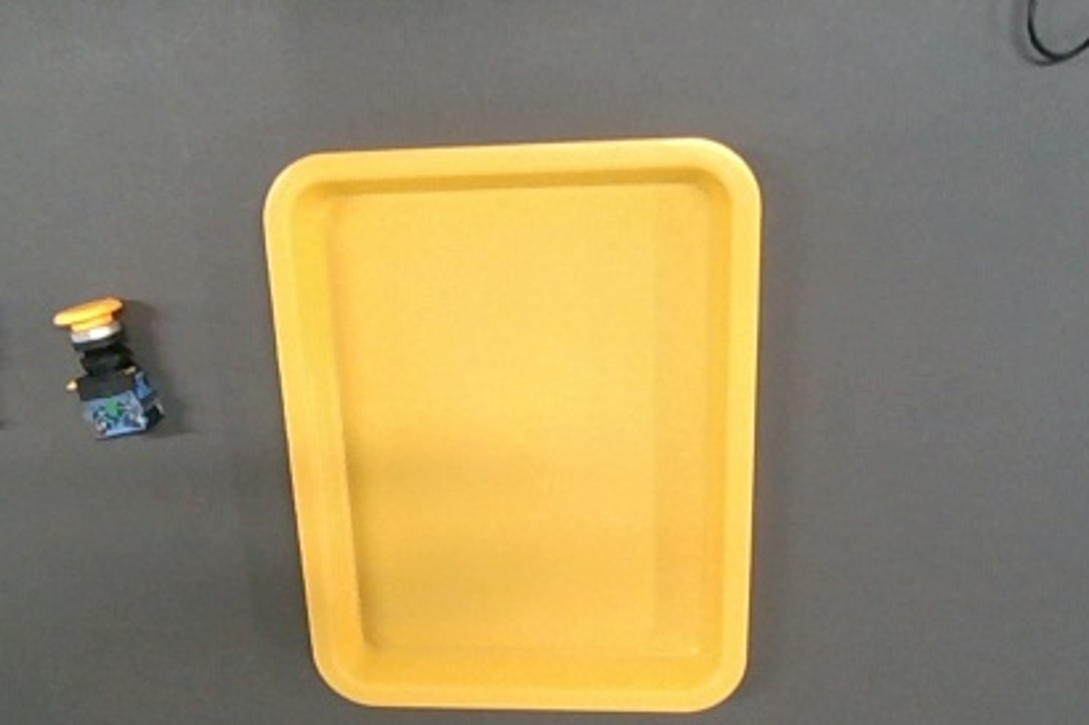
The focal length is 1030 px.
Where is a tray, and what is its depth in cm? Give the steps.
Pixel: (516, 325)
Endpoints: (512, 147), (512, 707)
Apparent size = 707 - 147 = 560 px
Physical size ≈ 33.3 cm
Depth = focal length * physical size / apparent size = 1030 * 33.3 / 560 = 61.2 cm
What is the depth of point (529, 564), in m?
0.634
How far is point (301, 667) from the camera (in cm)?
67.8
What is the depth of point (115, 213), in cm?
59.9
